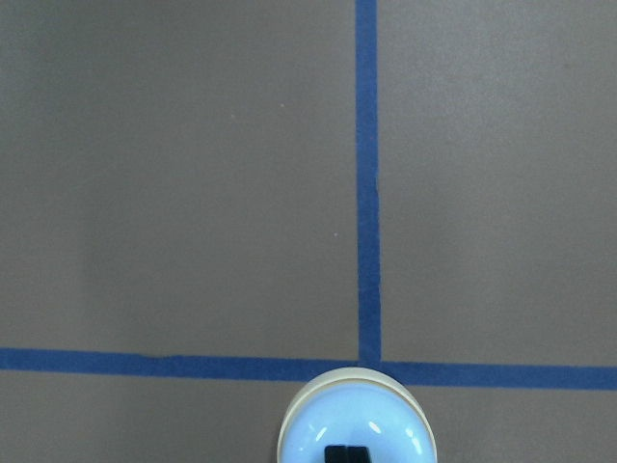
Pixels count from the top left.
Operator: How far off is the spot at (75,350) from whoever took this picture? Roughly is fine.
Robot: 21 centimetres
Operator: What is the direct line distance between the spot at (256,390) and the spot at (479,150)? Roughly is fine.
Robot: 15 centimetres
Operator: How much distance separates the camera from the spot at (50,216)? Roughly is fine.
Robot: 21 centimetres
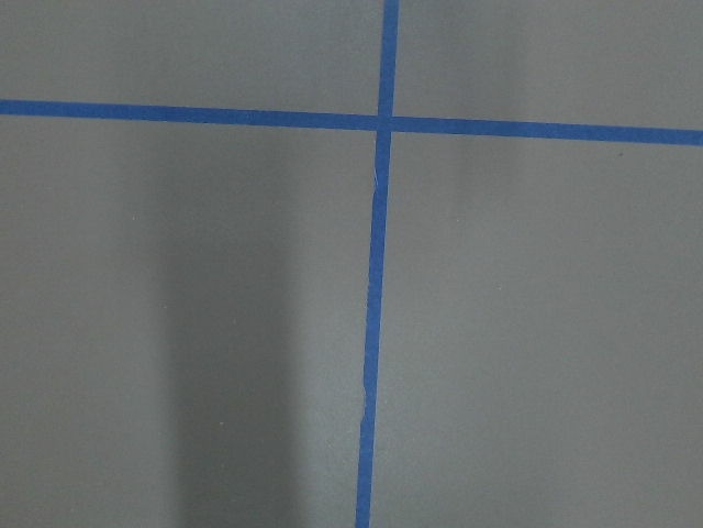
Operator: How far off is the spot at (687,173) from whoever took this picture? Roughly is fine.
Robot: 35 centimetres
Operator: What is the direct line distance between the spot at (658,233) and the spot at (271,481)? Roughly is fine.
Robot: 33 centimetres
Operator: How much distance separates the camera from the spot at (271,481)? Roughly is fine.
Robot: 37 centimetres
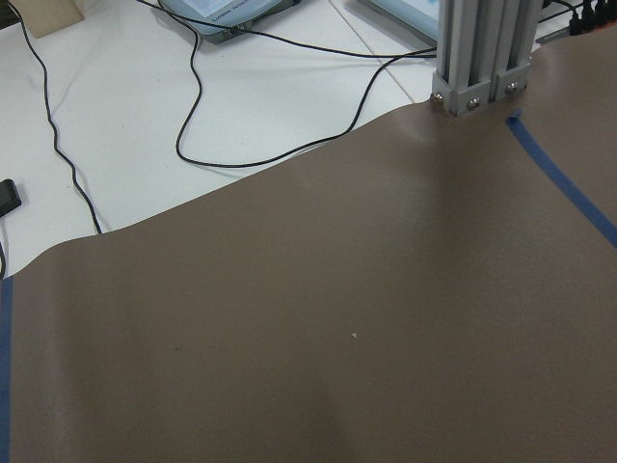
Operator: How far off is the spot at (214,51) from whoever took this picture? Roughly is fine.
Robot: 63 centimetres
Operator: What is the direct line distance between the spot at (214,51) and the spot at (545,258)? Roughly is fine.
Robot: 53 centimetres
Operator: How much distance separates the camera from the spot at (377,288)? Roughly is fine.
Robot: 29 centimetres
